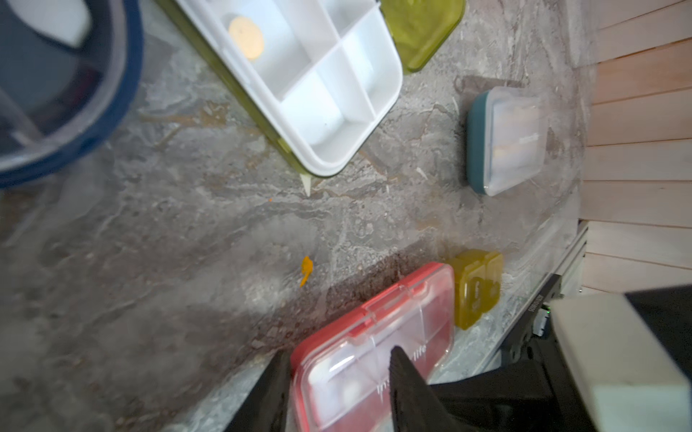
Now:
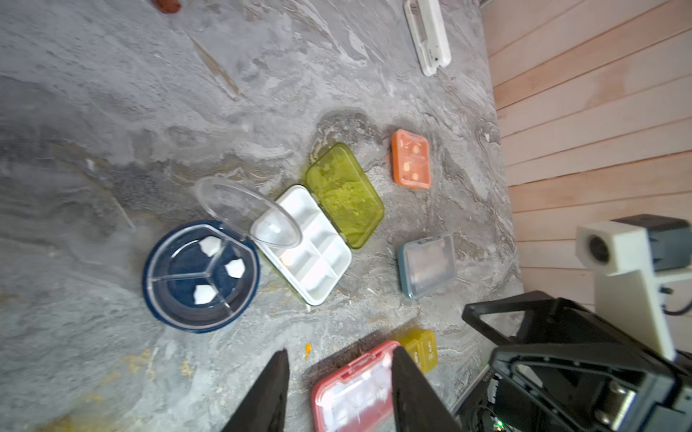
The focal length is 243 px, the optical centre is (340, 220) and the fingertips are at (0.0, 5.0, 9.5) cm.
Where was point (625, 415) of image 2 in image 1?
out of view
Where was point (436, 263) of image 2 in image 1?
[526, 139]
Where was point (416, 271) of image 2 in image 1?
[499, 146]
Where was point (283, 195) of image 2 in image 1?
out of view
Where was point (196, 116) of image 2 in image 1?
out of view
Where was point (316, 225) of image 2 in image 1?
out of view
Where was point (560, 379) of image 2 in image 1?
out of view
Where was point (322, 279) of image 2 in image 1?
[337, 125]
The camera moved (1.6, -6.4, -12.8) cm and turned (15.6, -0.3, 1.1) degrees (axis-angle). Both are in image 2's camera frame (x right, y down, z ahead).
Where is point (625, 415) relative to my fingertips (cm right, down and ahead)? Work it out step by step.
Same point in image 1: out of view, so can't triangulate
Estimated depth ≈ 14.6 cm
Right of the camera ≈ 17.3 cm
Down from the camera ≈ 11.0 cm
From the fingertips = (right, down, depth) − fingertips = (17.3, 11.0, 14.6) − (0.0, 5.0, 9.5) = (17.3, 6.0, 5.1) cm
Between the fingers? no
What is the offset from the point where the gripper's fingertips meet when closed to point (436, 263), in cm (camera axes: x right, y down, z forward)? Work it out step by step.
Same point in image 1: (526, 139)
Lens distortion: small
Without the rotation = (526, 139) rotated by (-15.6, 0.3, -1.1) degrees = (517, 204)
Disparity in x = 517 − 436 = 81 px
Pixels from centre = 517 − 340 = 177 px
Depth = (focal length × move right − pixels from centre × move ahead) / disparity = (243 × 1.6 − 177 × (-12.8)) / 81 = (388.8 − (-2265.6)) / 81 = 2654.4 / 81 = 32.8 cm
Right of the camera ≈ 13.0 cm
Down from the camera ≈ 5.4 cm
From the fingertips = (right, down, depth) − fingertips = (13.0, 5.4, 32.8) − (0.0, 5.0, 9.5) = (13.0, 0.4, 23.3) cm
Between the fingers? no
